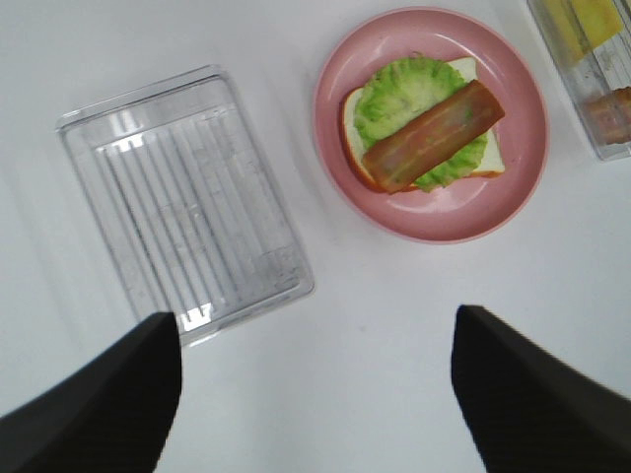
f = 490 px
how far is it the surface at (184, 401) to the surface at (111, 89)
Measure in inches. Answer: Roughly 10.5 in.
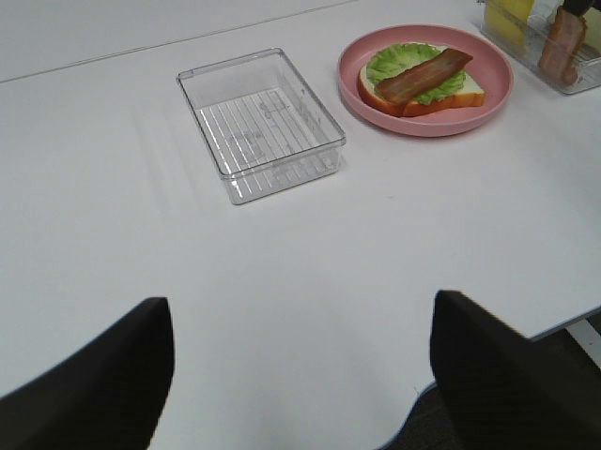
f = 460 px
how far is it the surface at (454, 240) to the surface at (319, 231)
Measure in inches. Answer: Roughly 5.0 in.
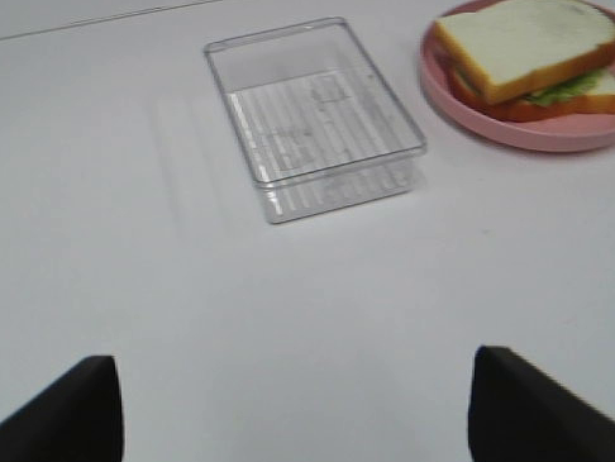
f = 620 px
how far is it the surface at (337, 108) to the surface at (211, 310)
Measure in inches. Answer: Roughly 9.3 in.
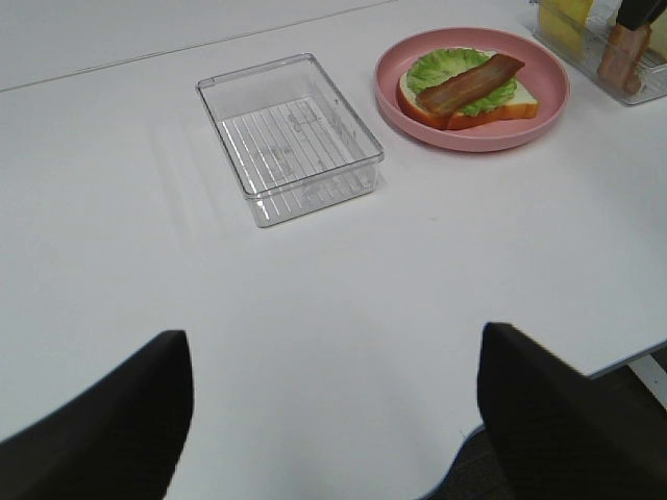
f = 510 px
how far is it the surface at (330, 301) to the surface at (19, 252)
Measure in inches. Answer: Roughly 11.2 in.
